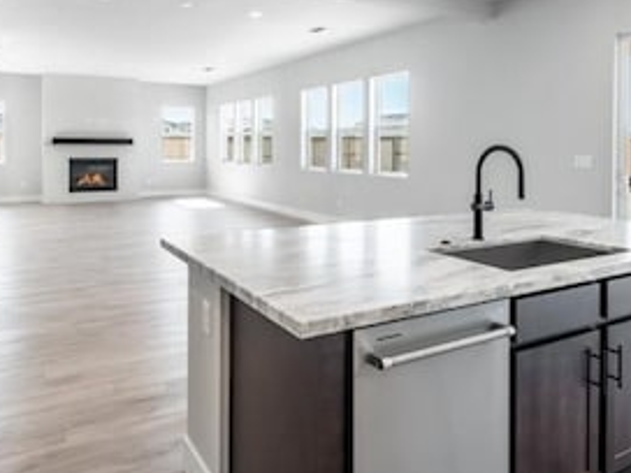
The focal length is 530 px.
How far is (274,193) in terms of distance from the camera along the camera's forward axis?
10.4 metres

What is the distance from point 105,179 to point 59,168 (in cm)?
100

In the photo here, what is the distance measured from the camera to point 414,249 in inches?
83.2

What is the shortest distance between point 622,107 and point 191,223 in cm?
628

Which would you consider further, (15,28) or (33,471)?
(15,28)

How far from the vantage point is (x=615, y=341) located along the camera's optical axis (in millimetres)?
1997

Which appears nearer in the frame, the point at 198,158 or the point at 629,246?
the point at 629,246

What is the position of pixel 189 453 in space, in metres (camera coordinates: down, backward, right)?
(0.81, -2.23, -0.50)

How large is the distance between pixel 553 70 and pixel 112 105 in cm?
949

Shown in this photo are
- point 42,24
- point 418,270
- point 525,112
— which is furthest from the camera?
point 42,24

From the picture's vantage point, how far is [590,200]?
4.97 m

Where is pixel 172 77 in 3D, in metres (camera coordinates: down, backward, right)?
(-3.67, -11.45, -3.25)

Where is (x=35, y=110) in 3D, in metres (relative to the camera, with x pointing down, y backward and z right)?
(-2.83, -11.06, -6.11)

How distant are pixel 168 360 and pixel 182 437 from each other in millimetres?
892

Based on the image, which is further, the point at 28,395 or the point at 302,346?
the point at 28,395

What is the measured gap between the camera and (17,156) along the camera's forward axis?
11.1 m

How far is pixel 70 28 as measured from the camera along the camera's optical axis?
22.1ft

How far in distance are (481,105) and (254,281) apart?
5163mm

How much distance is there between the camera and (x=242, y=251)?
6.40 ft

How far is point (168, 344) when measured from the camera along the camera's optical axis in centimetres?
364

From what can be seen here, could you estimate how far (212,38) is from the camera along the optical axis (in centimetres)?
742

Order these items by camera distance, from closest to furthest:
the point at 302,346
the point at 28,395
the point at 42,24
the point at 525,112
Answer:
the point at 302,346 → the point at 28,395 → the point at 525,112 → the point at 42,24

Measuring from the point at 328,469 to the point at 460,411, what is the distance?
1.40ft
